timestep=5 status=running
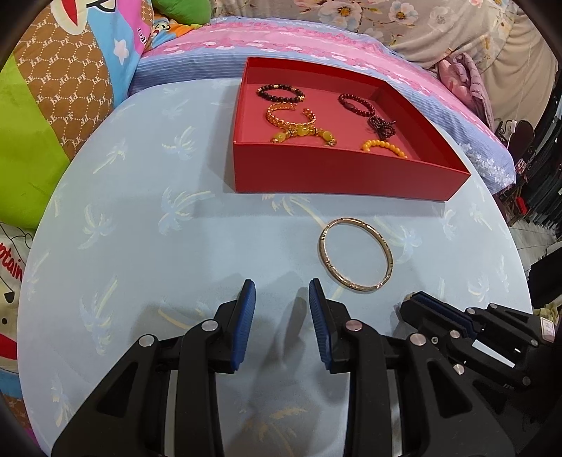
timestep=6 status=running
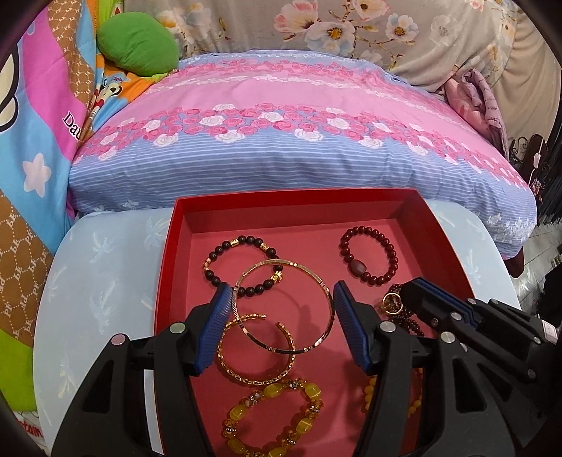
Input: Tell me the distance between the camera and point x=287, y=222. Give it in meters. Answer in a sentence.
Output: It's 0.212 m away.
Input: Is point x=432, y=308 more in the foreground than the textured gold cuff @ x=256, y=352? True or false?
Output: true
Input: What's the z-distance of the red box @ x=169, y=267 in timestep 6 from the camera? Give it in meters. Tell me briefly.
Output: Roughly 0.141 m.
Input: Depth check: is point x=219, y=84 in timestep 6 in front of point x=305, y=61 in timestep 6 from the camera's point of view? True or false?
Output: true
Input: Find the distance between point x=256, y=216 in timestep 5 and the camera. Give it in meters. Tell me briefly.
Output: Depth: 0.161 m.
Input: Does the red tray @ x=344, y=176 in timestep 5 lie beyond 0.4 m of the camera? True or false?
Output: false
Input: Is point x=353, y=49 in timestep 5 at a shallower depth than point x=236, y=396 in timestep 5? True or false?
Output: false
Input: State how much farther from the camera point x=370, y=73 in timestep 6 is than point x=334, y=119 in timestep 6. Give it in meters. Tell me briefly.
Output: 0.309 m more distance.
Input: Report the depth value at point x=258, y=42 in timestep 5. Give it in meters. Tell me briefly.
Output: About 0.366 m from the camera.
